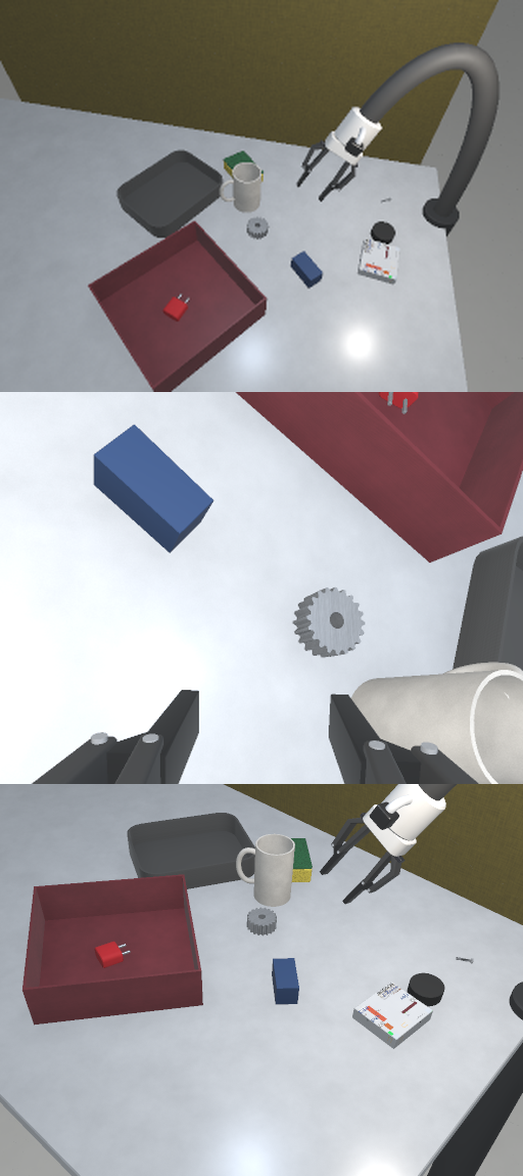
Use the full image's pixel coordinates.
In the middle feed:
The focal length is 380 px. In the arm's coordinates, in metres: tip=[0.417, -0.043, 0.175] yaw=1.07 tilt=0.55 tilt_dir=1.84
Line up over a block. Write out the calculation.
Block: at (150, 487)
Where the gripper would land: (197, 707)
Error right in the image ≈ -0.050 m
Error up in the image ≈ 0.136 m
Image right, in the arm's axes = (cos(yaw), sin(yaw)) = (cos(1.07), sin(1.07)) = (0.480, 0.877)
Image up, in the arm's axes = (-sin(yaw), cos(yaw)) = (-0.877, 0.480)
Move = error right · image right + error up · image up = -0.050 · (0.480, 0.877) + 0.136 · (-0.877, 0.480) = (-0.143, 0.021) m
Target = tip + move = (0.417, -0.043) + (-0.143, 0.021) = (0.274, -0.022) m
Length of the move = √((-0.143)² + 0.021²) = 0.145 m
Lined up already (within 0.02 m)? 0.145 ≥ 0.02, so no
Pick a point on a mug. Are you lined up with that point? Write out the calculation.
Mug: at (449, 722)
Where the gripper would land: (197, 707)
Error right in the image ≈ 0.125 m
Error up in the image ≈ -0.003 m
Image right, in the arm's axes = (cos(yaw), sin(yaw)) = (cos(1.07), sin(1.07)) = (0.480, 0.877)
Image up, in the arm's axes = (-sin(yaw), cos(yaw)) = (-0.877, 0.480)
Move = error right · image right + error up · image up = 0.125 · (0.480, 0.877) + (-0.003) · (-0.877, 0.480) = (0.063, 0.108) m
Target = tip + move = (0.417, -0.043) + (0.063, 0.108) = (0.480, 0.065) m
Length of the move = √(0.063² + 0.108²) = 0.125 m
Lined up (within 0.02 m)? 0.125 ≥ 0.02, so no
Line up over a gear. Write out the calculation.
Gear: at (319, 626)
Where the gripper would land: (197, 707)
Error right in the image ≈ 0.085 m
Error up in the image ≈ 0.063 m
Image right, in the arm's axes = (cos(yaw), sin(yaw)) = (cos(1.07), sin(1.07)) = (0.480, 0.877)
Image up, in the arm's axes = (-sin(yaw), cos(yaw)) = (-0.877, 0.480)
Move = error right · image right + error up · image up = 0.085 · (0.480, 0.877) + 0.063 · (-0.877, 0.480) = (-0.014, 0.105) m
Target = tip + move = (0.417, -0.043) + (-0.014, 0.105) = (0.403, 0.062) m
Length of the move = √((-0.014)² + 0.105²) = 0.106 m
Lined up already (within 0.02 m)? 0.106 ≥ 0.02, so no
